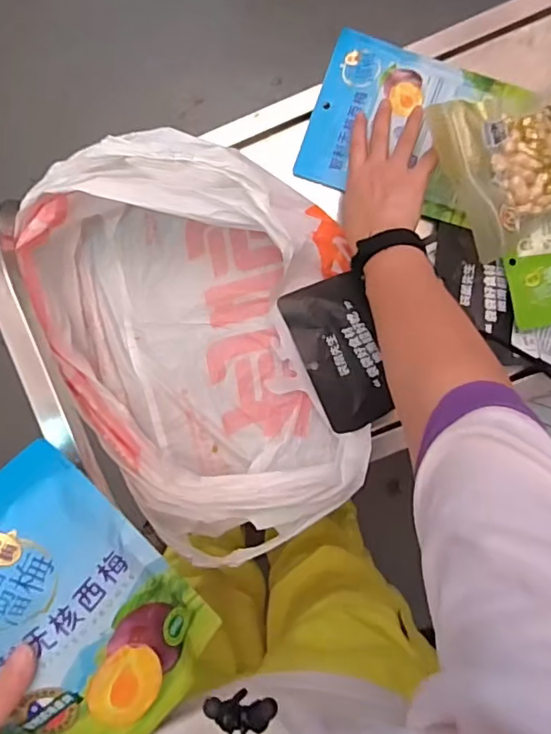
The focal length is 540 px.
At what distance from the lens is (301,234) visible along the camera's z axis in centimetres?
51.8

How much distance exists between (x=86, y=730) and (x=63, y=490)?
17.4 cm

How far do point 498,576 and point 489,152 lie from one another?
16.29 inches

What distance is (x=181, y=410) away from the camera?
60.3 centimetres

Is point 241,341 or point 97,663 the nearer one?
point 97,663

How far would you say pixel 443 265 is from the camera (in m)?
0.574

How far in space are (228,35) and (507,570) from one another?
1.534m

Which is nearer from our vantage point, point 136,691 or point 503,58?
point 136,691

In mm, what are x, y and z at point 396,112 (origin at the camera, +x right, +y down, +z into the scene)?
(128, -273, 558)

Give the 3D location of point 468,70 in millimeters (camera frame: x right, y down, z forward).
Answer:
(203, -315, 554)

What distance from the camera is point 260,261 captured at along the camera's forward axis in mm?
591

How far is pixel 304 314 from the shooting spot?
56.2 cm

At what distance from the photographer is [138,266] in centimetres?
59.2

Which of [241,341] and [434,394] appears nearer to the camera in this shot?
[434,394]

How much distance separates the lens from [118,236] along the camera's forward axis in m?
0.587

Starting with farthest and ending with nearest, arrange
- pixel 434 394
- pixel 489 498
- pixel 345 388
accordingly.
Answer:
pixel 345 388 > pixel 434 394 > pixel 489 498

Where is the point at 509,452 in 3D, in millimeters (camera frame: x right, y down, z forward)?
(112, 40, 268)

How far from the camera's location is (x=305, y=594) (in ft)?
2.399

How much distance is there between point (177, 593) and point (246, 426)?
225 mm

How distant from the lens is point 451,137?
0.486 metres

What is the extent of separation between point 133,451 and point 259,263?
0.242 metres

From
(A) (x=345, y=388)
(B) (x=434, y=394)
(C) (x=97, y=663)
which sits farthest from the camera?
(A) (x=345, y=388)

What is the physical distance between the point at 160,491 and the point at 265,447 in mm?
123
